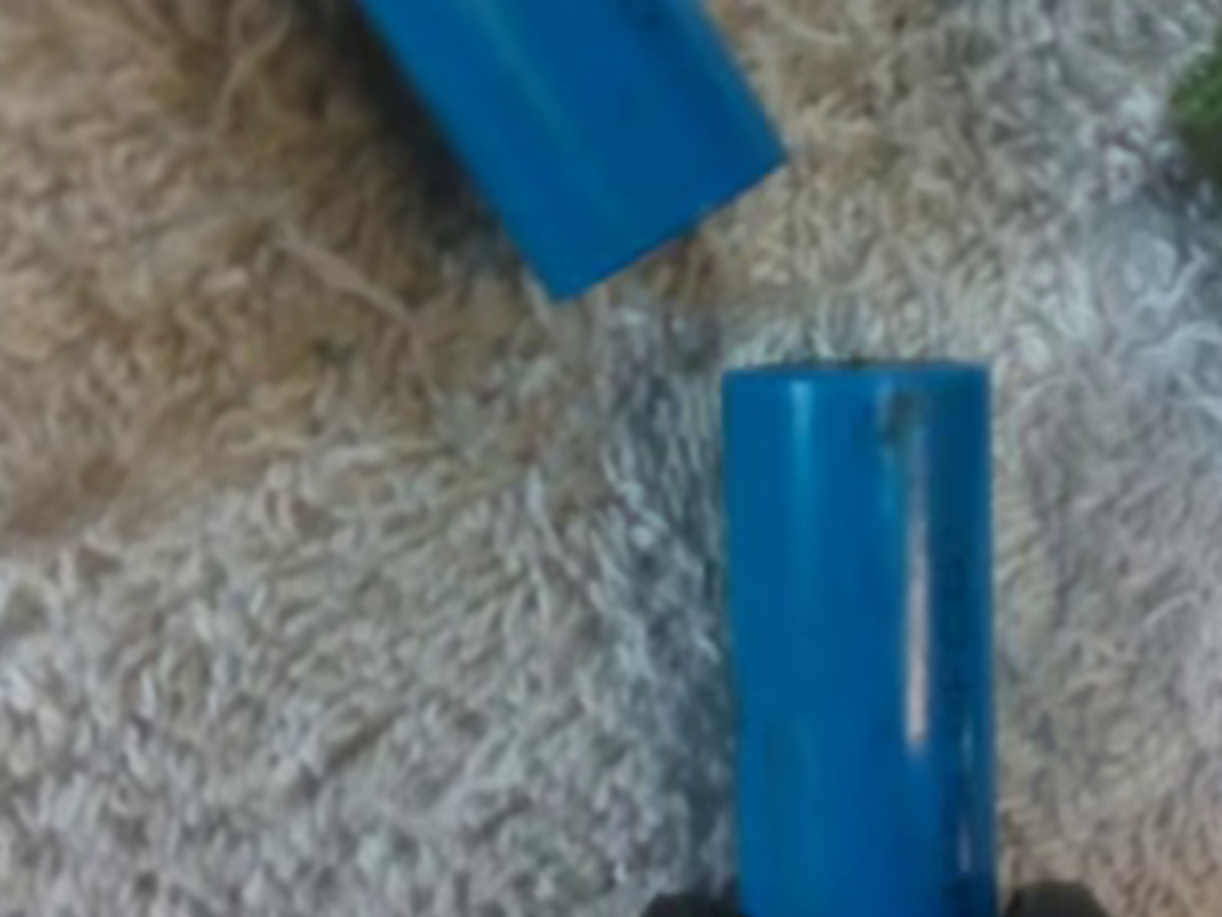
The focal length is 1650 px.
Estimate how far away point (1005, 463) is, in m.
0.122
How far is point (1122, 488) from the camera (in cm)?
12.5
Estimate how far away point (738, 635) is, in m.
0.094
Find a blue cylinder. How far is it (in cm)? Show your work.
Position in the image: (853, 463)
Opposite edges: (742, 749), (992, 746)
Size in the image = √((992 − 742)² + (749 − 746)²) = 250 px
Real size ≈ 1.4 cm
Depth = focal length × real size / size in the image = 1650 × 1.4 / 250 = 9.2 cm
